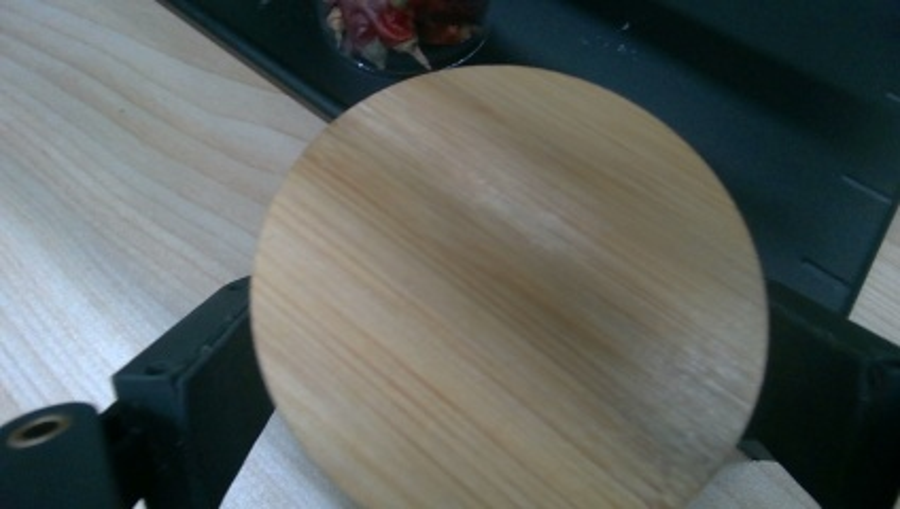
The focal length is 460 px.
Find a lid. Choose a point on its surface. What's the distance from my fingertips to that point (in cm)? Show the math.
Where the fingertips would meet: at (485, 281), depth ≈ 11.2 cm
Lid: at (510, 276), depth ≈ 6.0 cm
Ahead = object depth - fingertip depth = 6.0 - 11.2 = -5.2 cm
Right of the fingertips ≈ -0.1 cm
Down from the fingertips ≈ -0.4 cm
Distance = √(ahead² + right² + down²) = √((-5.2)² + (-0.1)² + (-0.4)²) = 5.2 cm
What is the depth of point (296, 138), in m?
0.167
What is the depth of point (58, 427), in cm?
5.5
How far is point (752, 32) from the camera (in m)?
0.179
